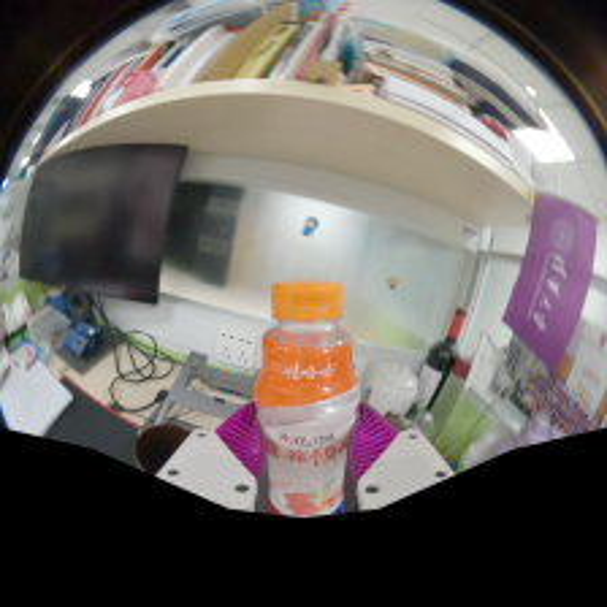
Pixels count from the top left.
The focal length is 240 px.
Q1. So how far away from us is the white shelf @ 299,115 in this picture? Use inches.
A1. approximately 9.5 in

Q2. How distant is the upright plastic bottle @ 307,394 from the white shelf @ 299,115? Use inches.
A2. approximately 12.7 in

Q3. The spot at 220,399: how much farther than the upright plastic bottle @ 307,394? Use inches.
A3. approximately 10.8 in

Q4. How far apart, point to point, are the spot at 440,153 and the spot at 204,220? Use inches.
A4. approximately 17.6 in

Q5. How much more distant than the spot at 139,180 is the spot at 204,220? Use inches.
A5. approximately 4.7 in

